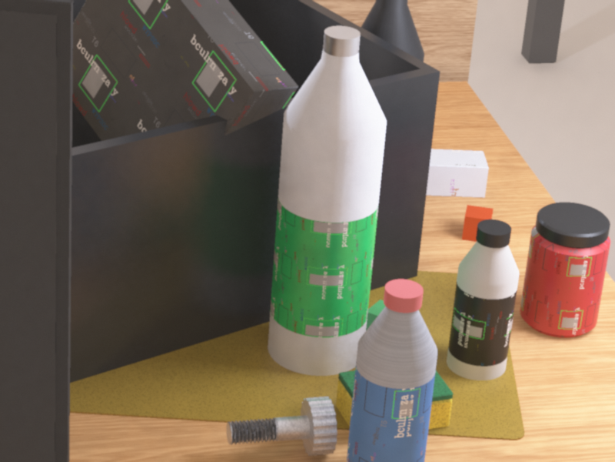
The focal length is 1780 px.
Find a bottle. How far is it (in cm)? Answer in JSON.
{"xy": [483, 305], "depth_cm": 157.2}
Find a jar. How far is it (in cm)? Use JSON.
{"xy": [565, 269], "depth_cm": 164.8}
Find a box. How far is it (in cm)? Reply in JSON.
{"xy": [171, 66], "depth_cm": 157.5}
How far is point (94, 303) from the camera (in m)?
1.537
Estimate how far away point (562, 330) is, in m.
1.678
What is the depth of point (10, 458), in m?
1.300
